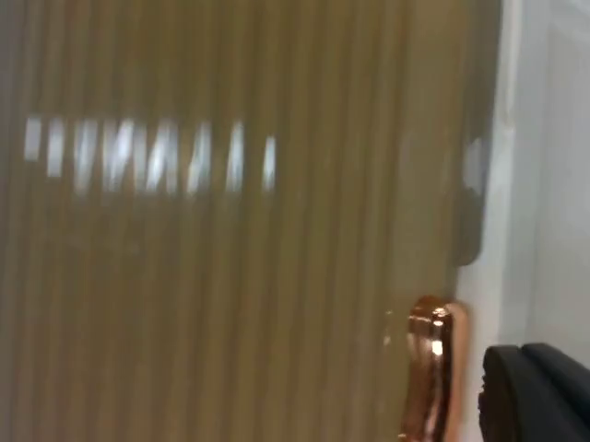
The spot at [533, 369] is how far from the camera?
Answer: Roughly 125 millimeters.
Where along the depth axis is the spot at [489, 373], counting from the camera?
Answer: I'd say 131 millimeters.
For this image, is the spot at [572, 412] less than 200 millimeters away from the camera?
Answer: Yes.
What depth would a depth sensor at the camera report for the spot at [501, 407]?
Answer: I'd say 117 millimeters.
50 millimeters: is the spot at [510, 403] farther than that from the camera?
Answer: Yes.
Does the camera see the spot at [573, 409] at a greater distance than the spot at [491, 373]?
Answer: No.
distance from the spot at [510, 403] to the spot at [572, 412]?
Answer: About 12 millimeters.
